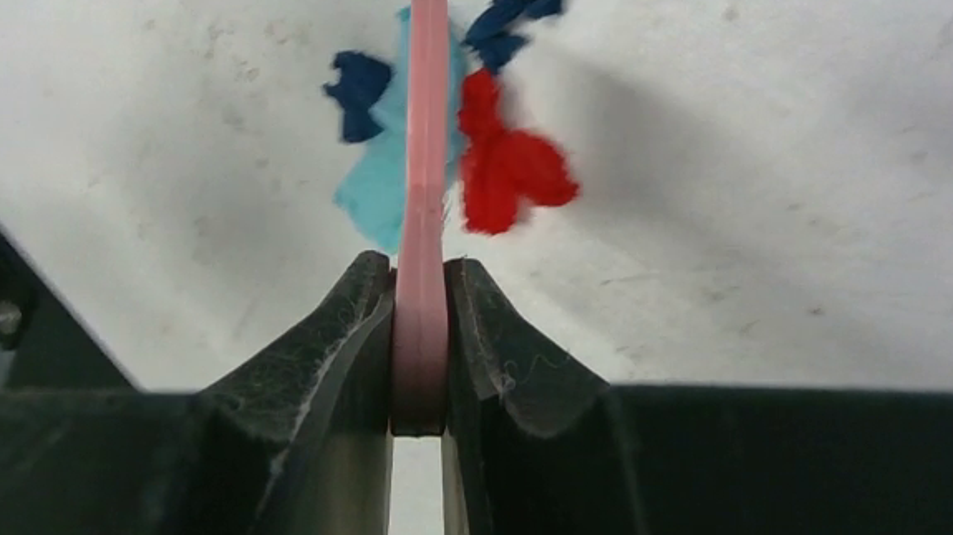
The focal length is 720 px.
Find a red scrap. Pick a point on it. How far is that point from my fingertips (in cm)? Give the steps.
Where the fingertips would meet: pixel (417, 267), depth ~ 14.9 cm
Red scrap: pixel (512, 163), depth ~ 36.4 cm
Ahead = object depth - fingertip depth = 36.4 - 14.9 = 21.5 cm
Right of the fingertips ~ 4.4 cm
Down from the fingertips ~ -2.6 cm
Total distance = sqrt(ahead**2 + right**2 + down**2) = sqrt(21.5**2 + 4.4**2 + (-2.6)**2) = 22.1 cm
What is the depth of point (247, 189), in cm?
46.2
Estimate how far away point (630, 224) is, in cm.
34.1
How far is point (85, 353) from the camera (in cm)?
56.3
